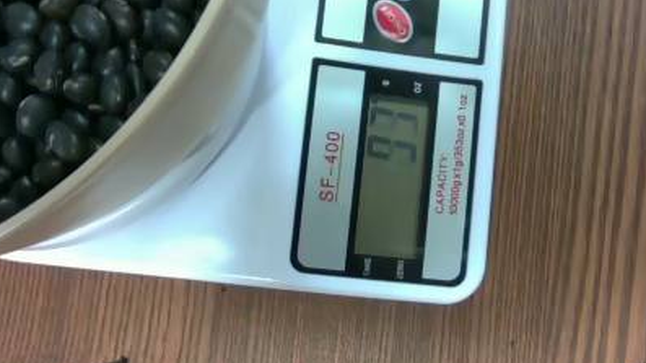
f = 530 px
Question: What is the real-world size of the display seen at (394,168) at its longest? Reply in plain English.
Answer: The length of the display seen at (394,168) is about 0.051 m.

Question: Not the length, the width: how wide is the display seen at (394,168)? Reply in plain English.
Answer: For the display seen at (394,168), the width is 0.020 m.

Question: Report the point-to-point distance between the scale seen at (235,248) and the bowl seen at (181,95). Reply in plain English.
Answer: A straight line from the scale seen at (235,248) to the bowl seen at (181,95) would be 0.079 m long.

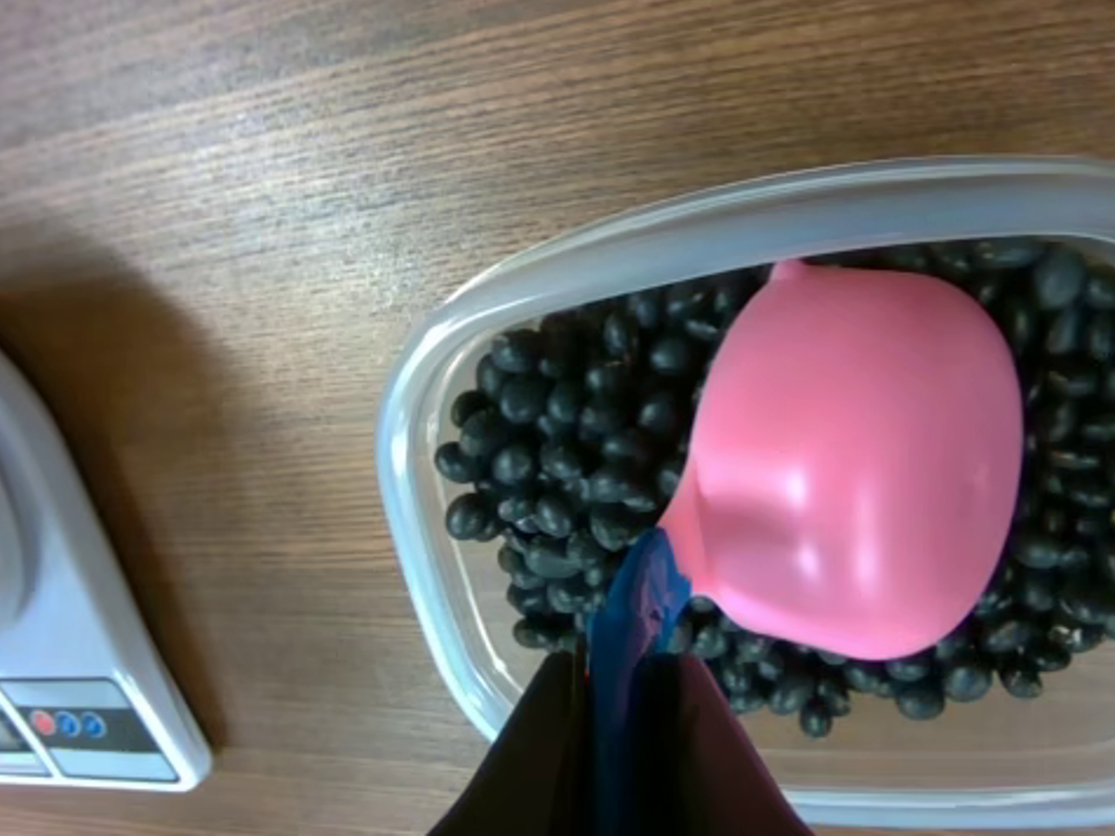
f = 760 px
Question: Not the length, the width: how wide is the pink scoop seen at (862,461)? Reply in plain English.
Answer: For the pink scoop seen at (862,461), the width is 0.057 m.

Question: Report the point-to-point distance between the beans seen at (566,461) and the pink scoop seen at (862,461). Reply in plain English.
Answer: A straight line from the beans seen at (566,461) to the pink scoop seen at (862,461) would be 0.056 m long.

